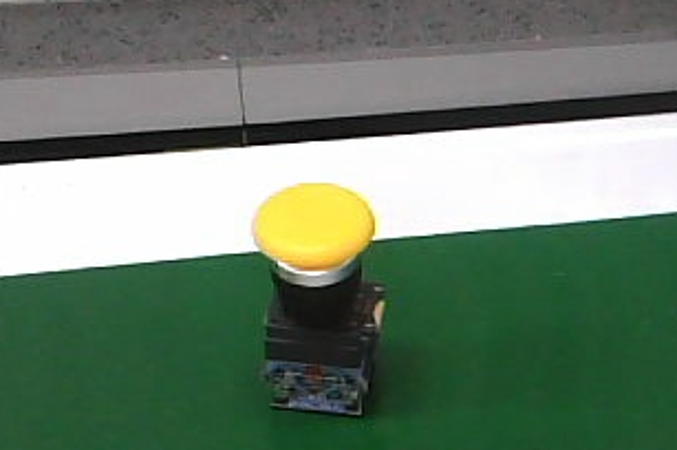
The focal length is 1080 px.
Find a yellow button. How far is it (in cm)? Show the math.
Pixel: (314, 226)
Edge pixels: (254, 227), (373, 227)
Size in pixels = 373 - 254 = 119 px
Real size: about 3.5 cm
Distance from the camera = focal length * real size / size in pixels = 1080 * 3.5 / 119 = 31.8 cm
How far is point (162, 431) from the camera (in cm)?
36.6
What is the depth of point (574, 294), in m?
0.414
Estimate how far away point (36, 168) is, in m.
0.597
